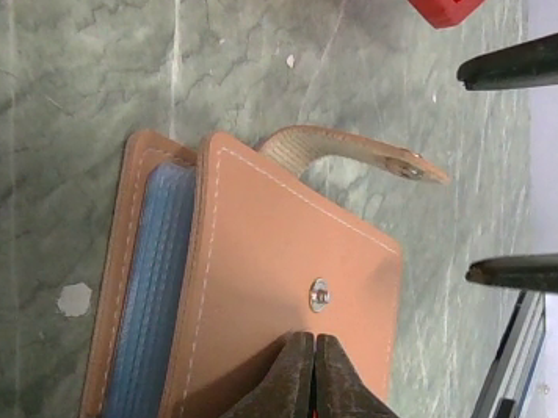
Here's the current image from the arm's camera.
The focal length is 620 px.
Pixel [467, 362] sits 0.370 m from the camera.
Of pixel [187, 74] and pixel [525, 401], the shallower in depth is pixel [187, 74].
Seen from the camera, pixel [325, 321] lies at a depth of 0.158 m.
